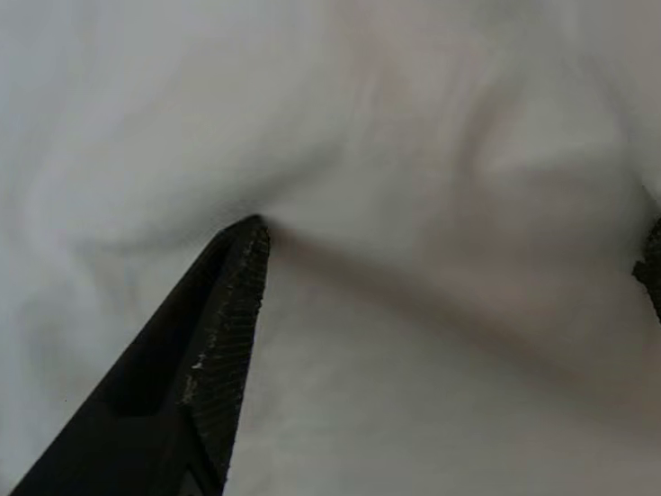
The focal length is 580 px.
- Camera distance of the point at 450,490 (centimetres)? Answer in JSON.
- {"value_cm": 17.1}
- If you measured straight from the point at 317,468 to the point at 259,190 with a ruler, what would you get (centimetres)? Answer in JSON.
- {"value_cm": 8.0}
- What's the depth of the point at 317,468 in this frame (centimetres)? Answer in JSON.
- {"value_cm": 16.4}
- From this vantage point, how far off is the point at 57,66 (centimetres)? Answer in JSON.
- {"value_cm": 16.6}
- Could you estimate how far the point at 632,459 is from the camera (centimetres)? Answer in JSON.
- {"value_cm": 15.6}
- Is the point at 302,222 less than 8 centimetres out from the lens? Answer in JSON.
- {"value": false}
